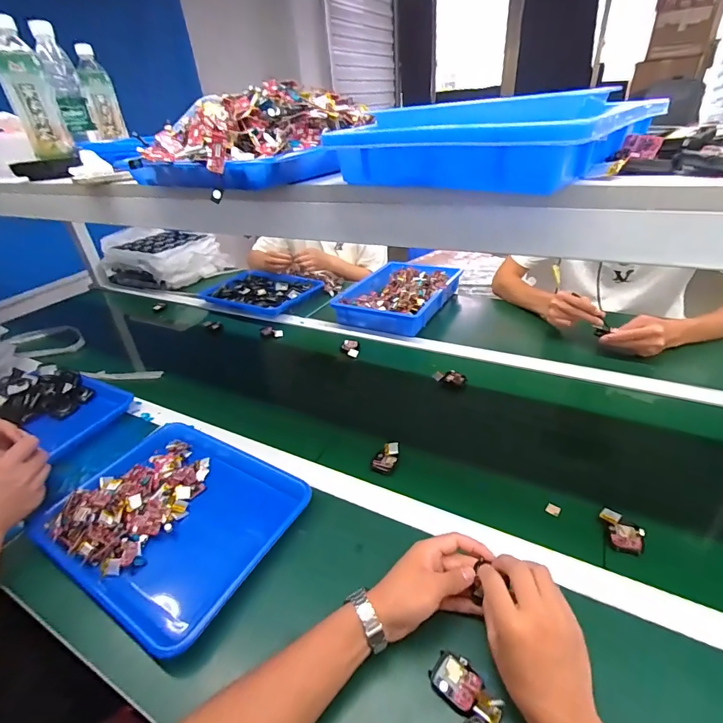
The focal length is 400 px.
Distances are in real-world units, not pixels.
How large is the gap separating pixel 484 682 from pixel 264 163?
1.703ft

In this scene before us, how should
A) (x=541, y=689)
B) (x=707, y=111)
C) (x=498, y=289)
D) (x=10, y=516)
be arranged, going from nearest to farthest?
(x=541, y=689), (x=707, y=111), (x=10, y=516), (x=498, y=289)

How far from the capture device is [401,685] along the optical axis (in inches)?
14.98

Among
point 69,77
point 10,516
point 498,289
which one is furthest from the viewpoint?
point 498,289

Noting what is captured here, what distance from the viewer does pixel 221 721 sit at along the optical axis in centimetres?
33.4

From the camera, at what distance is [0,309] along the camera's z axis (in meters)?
1.555

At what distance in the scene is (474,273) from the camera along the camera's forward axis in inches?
54.71

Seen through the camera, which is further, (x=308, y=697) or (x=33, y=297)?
(x=33, y=297)

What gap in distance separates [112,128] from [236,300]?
0.465 meters

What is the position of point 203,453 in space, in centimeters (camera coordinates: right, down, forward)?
(-26.7, 15.5, 67.4)

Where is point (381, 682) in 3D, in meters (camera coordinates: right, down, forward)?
(0.019, 0.307, 0.382)

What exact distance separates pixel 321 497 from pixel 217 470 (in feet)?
0.636

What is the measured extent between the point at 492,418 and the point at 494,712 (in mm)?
518

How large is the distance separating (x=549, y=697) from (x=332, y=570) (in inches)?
10.59

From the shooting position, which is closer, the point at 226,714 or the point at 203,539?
the point at 226,714

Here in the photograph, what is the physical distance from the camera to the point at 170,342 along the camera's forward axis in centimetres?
165.8

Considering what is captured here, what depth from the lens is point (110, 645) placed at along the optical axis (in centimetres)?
60.6

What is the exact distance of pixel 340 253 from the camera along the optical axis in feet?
4.305

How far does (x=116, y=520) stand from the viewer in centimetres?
54.6

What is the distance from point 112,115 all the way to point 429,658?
111.2 centimetres

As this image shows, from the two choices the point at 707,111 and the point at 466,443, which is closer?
the point at 707,111

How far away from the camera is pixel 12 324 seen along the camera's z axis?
123.3cm

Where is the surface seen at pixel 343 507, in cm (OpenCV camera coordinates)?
(-2.5, 19.5, 53.6)
